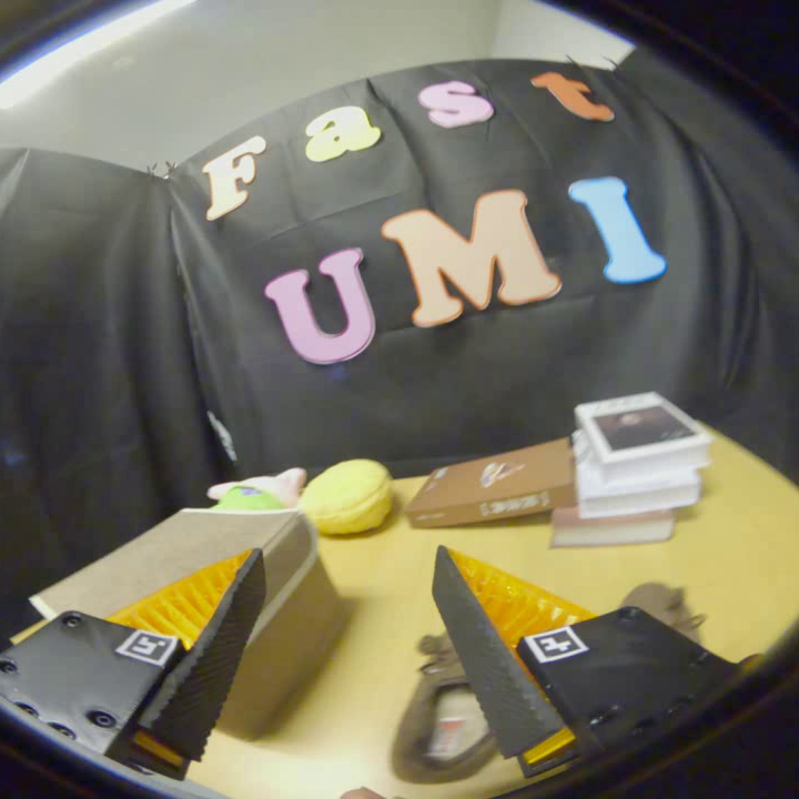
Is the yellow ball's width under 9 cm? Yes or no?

no

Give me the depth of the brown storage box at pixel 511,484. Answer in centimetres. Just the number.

49.1

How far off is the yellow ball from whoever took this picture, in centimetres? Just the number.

56.5

